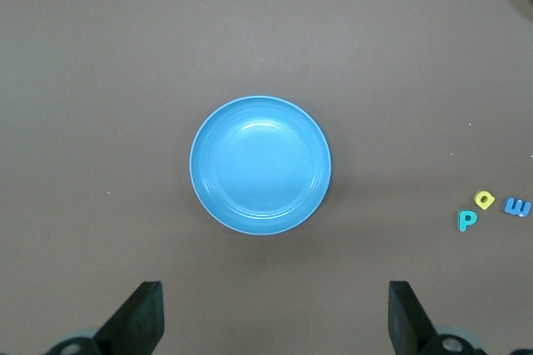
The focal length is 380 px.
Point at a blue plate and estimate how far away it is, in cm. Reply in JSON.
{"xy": [260, 165], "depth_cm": 55.3}
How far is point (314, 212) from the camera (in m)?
0.57
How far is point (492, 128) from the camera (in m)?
0.56
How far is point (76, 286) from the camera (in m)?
0.58
